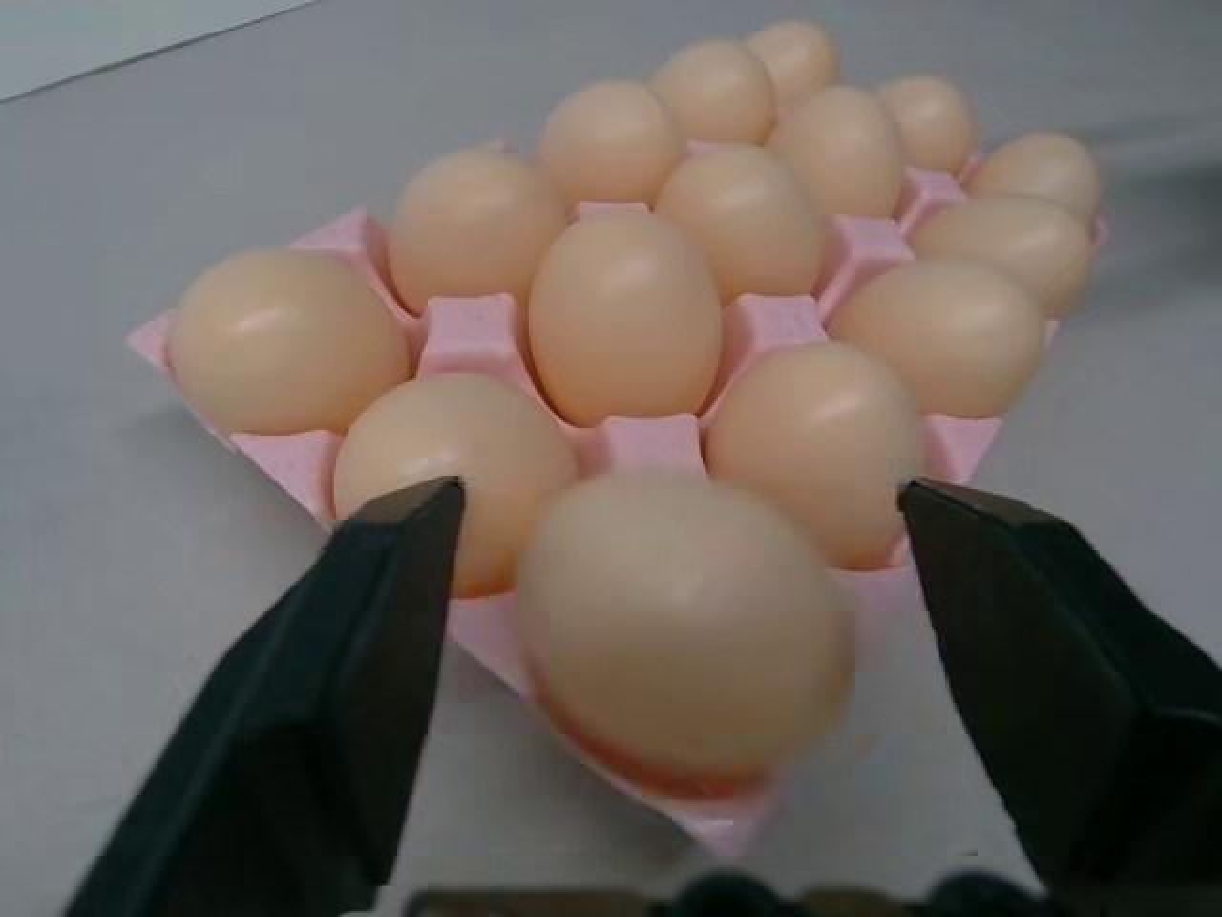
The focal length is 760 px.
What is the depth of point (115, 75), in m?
0.237
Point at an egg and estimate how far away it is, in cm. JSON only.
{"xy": [686, 619], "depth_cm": 9.5}
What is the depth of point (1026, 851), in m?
0.074
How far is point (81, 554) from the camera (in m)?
0.136
